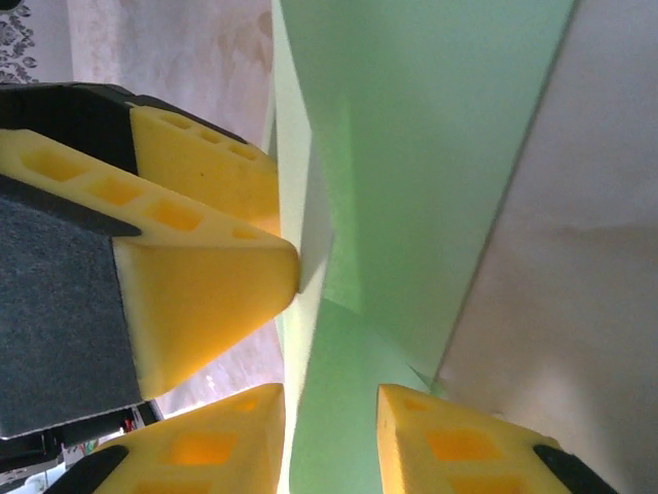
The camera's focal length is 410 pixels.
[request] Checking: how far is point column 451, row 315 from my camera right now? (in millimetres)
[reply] 93 millimetres.
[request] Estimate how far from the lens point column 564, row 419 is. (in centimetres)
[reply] 7.5 centimetres.
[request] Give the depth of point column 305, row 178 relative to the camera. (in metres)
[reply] 0.128 metres.
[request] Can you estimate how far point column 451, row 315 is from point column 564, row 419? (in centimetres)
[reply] 2.9 centimetres.
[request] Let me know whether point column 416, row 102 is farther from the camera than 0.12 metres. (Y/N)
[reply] N.
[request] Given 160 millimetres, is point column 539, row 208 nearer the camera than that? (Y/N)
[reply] Y.
